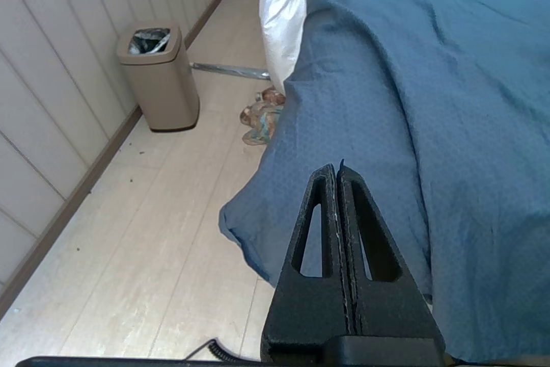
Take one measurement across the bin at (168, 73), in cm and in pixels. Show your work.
Physical span ≈ 20.3 cm
Edges: (130, 84), (190, 67)
Span in the image = sqrt((190 - 130)^2 + (84 - 67)^2) = 62 px
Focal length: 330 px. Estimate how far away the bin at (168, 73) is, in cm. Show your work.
Distance from the camera = focal length * physical span / span in the image = 330 * 20.3 / 62 = 108.0 cm
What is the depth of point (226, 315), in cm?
88.3
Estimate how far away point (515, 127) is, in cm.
34.1
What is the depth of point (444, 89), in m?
0.365
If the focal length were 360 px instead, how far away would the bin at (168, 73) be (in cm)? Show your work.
Distance from the camera = focal length * physical span / span in the image = 360 * 20.3 / 62 = 117.9 cm
